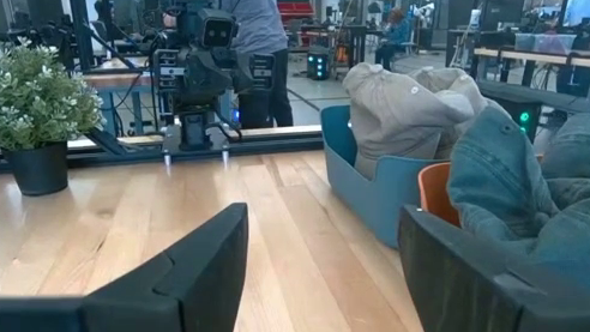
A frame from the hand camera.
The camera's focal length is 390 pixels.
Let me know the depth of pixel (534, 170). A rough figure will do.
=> approx. 0.29 metres
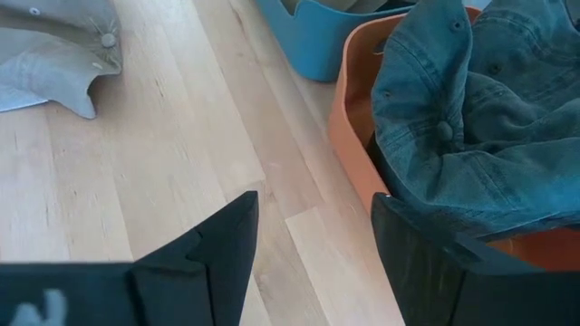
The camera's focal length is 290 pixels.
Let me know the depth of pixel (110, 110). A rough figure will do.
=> approx. 0.31 metres
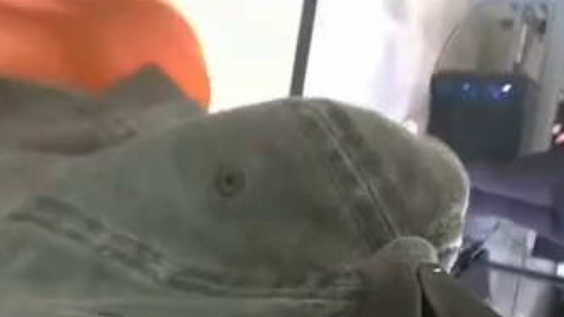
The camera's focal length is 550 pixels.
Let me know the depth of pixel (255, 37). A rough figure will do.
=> approx. 1.85 metres
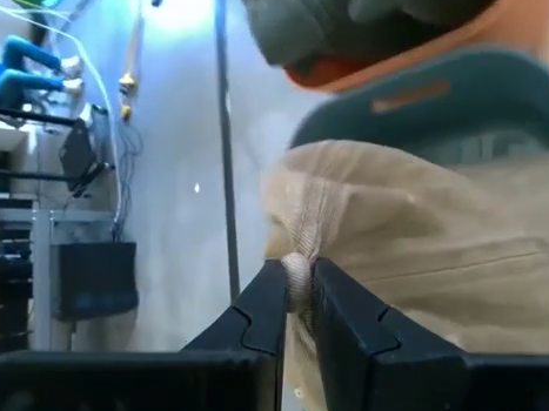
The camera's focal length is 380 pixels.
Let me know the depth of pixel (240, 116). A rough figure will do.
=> approx. 2.02 metres
